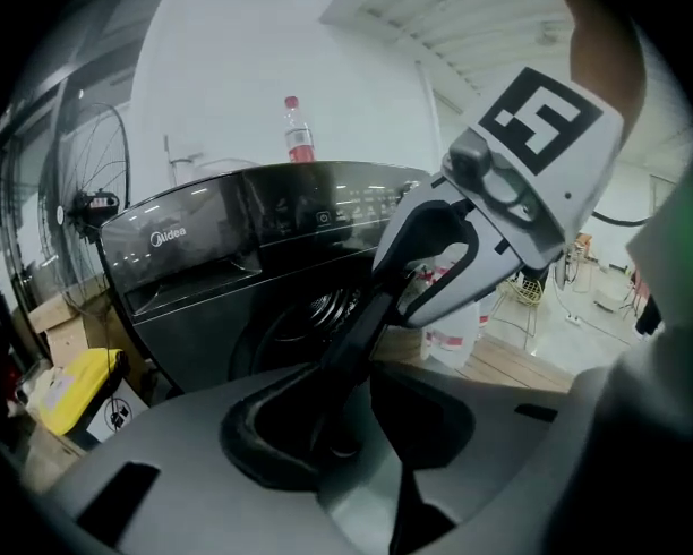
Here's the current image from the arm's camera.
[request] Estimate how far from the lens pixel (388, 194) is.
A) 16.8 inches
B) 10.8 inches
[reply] B
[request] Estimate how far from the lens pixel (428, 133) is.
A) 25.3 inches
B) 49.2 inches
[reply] B
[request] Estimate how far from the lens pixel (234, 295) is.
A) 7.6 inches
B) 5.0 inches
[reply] A
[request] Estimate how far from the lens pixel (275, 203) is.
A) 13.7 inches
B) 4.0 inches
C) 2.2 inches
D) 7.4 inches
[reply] D
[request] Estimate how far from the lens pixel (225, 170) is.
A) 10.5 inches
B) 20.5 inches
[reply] A
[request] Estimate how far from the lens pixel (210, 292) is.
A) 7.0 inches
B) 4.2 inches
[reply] A
